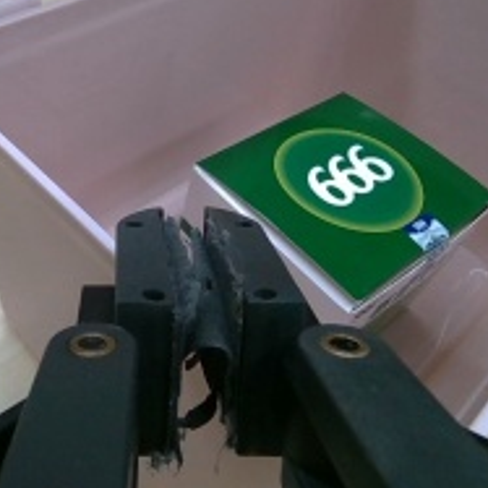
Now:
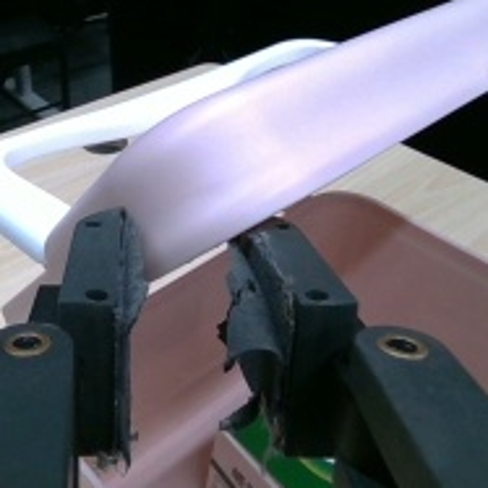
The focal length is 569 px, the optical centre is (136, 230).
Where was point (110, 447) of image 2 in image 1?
on the gripper
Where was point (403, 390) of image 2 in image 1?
on the gripper
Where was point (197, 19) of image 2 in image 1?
out of view
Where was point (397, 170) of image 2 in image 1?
out of view
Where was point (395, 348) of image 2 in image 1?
on the gripper
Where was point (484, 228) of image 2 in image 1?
out of view
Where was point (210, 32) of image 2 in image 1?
out of view
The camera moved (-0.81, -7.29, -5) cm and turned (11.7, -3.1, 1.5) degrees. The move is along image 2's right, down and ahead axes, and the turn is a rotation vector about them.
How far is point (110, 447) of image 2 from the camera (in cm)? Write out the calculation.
Same point in image 1: it moves with the camera, so can't triangulate
Depth ≈ 7.8 cm
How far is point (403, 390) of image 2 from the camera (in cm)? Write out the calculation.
Same point in image 1: it moves with the camera, so can't triangulate
Depth ≈ 6.2 cm
